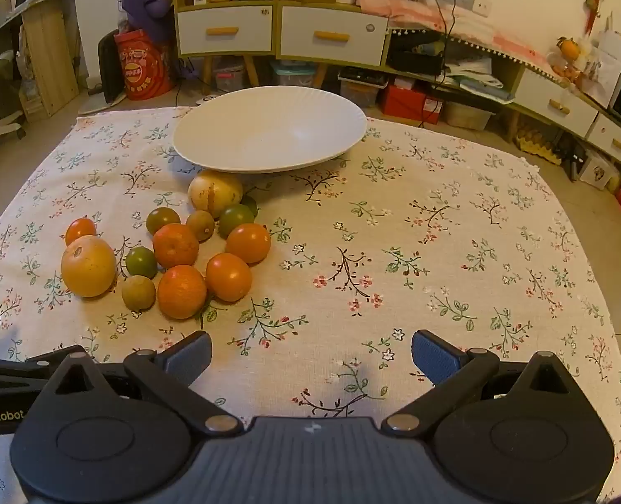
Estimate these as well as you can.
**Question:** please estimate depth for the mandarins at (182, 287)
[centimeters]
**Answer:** Around 19.4 centimeters.

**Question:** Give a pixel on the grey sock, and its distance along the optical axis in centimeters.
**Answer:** I can't find the grey sock in this picture.

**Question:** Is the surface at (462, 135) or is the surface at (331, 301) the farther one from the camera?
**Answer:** The surface at (462, 135).

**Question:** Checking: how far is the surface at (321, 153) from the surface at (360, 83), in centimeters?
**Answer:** Around 92.5 centimeters.

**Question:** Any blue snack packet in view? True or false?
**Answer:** False.

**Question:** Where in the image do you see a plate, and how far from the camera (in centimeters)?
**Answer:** (269, 129), 35.9 centimeters

